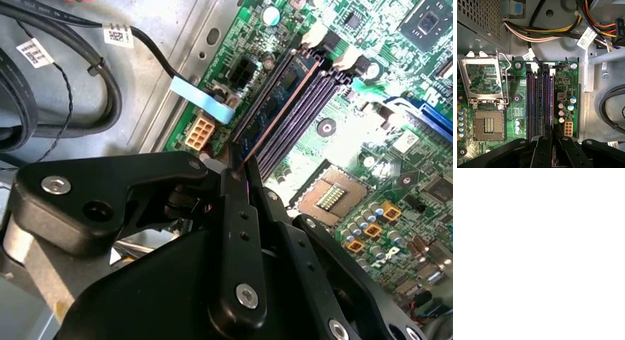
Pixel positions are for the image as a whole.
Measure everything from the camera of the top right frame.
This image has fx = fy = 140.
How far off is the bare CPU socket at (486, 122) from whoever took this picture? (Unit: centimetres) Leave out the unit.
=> 18.4
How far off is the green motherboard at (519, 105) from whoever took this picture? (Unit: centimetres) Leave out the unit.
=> 18.3
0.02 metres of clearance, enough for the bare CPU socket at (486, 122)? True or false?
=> False.
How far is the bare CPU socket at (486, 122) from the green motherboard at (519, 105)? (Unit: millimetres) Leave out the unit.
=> 51
